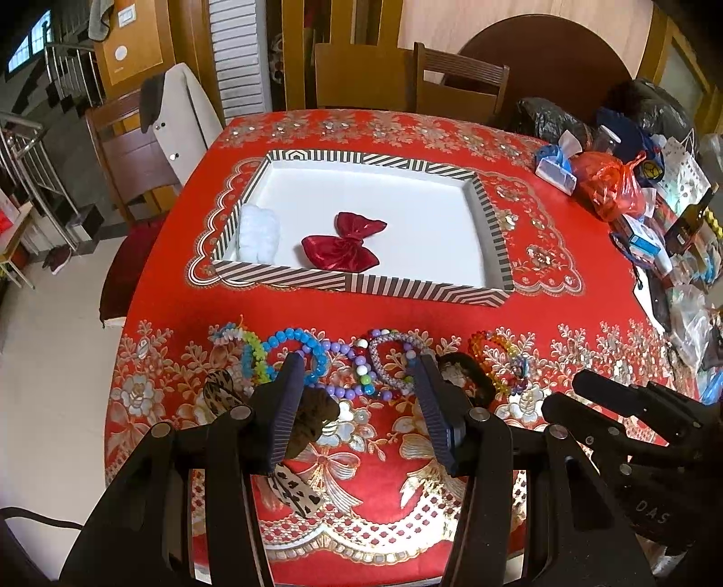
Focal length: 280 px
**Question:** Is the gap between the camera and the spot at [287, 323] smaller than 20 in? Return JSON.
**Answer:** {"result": true}

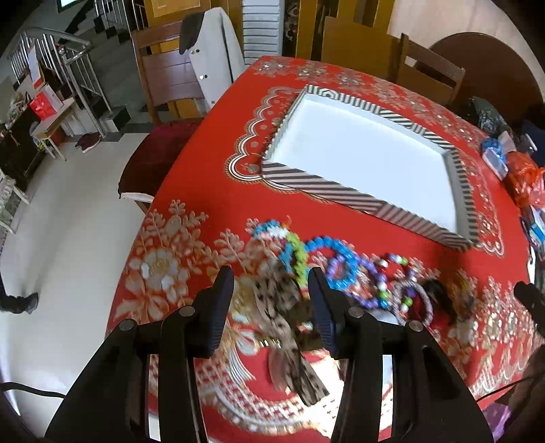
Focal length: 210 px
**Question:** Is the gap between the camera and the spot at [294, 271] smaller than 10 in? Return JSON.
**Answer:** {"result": true}

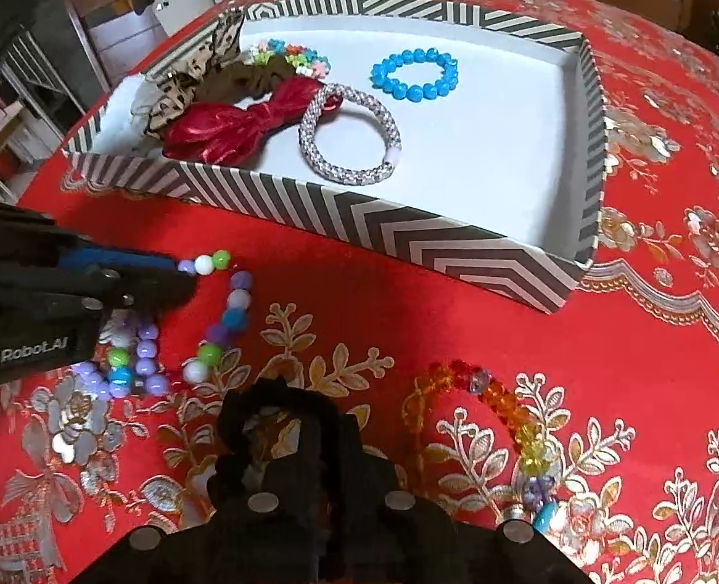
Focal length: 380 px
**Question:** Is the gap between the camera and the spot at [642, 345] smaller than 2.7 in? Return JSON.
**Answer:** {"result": false}

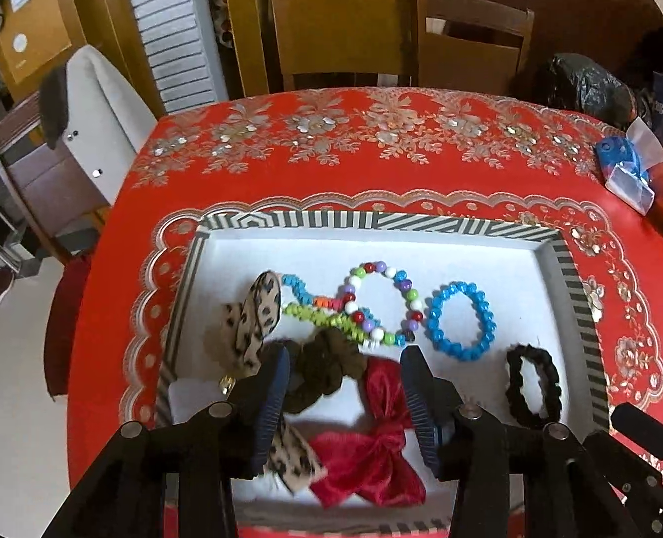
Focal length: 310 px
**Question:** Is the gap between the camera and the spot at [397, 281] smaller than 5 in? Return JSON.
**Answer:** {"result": false}

